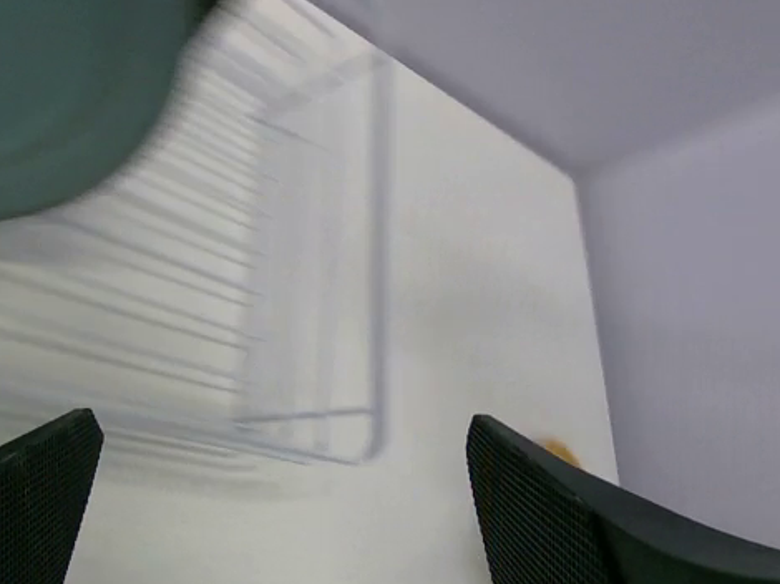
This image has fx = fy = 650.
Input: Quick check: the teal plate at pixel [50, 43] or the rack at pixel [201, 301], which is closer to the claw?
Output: teal plate
